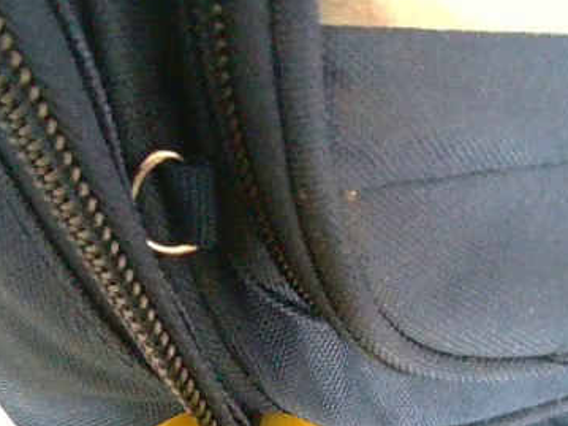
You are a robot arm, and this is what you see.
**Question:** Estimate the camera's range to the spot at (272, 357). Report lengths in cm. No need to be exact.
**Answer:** ~9 centimeters

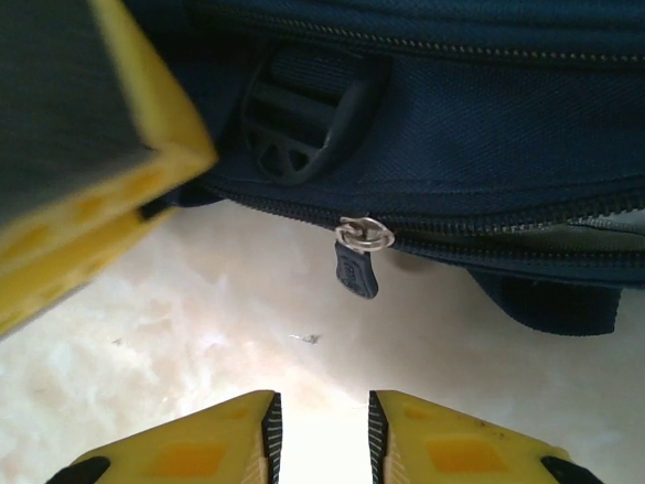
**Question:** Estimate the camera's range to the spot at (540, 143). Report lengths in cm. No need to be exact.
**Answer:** ~9 centimeters

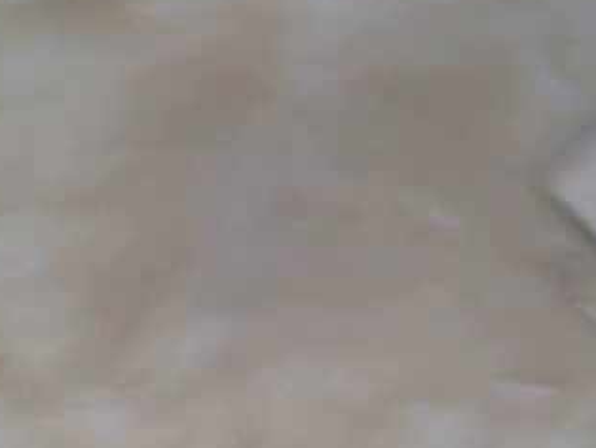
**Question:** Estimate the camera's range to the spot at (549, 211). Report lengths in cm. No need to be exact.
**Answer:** ~24 centimeters

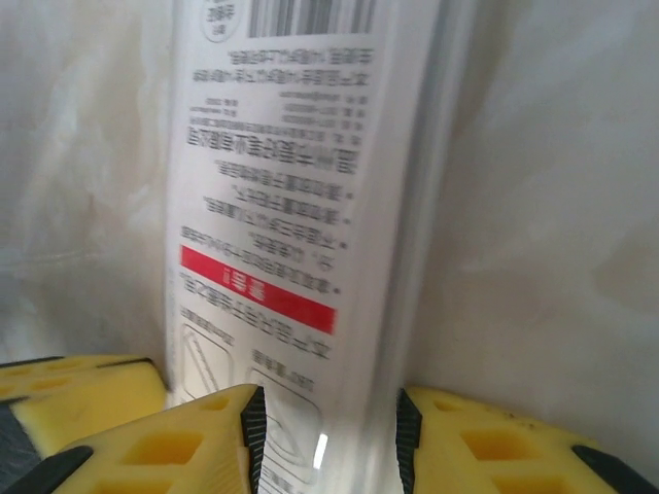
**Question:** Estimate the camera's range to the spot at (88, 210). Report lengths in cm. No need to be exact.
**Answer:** ~15 centimeters

